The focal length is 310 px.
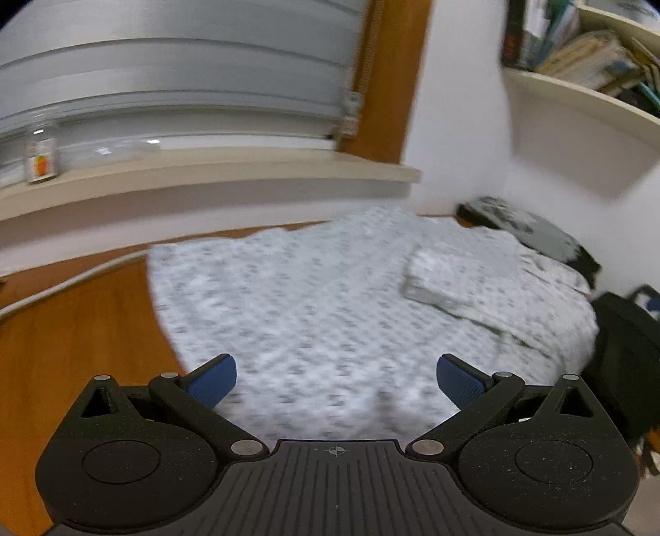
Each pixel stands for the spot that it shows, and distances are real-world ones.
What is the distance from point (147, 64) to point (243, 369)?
418 millimetres

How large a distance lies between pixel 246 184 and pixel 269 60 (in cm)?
21.8

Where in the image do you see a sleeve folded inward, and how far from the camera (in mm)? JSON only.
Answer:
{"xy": [449, 280], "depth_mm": 390}

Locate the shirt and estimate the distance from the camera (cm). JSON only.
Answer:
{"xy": [330, 313], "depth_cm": 30.5}

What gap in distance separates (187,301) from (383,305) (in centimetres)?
20.4

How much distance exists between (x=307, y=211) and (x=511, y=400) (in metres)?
0.477

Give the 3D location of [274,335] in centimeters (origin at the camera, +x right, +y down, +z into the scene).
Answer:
(-5.4, 4.9, 26.1)

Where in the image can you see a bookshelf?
(585, 74)

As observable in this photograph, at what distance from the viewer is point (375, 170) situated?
506mm

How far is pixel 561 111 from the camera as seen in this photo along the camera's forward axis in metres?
0.678

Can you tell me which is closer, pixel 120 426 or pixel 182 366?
pixel 120 426

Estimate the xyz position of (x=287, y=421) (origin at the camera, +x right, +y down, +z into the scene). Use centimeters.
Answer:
(-3.3, 9.8, 19.2)

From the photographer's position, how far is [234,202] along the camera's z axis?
42.7 cm

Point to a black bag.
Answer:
[623, 350]

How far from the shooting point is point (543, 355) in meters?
0.280

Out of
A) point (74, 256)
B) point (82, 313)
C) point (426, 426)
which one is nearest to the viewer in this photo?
point (426, 426)

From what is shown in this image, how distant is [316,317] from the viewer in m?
0.294

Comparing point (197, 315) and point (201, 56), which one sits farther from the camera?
point (201, 56)

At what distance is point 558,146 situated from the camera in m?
0.728

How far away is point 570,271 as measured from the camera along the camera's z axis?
50.7 centimetres

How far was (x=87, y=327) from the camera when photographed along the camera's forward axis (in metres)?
0.215
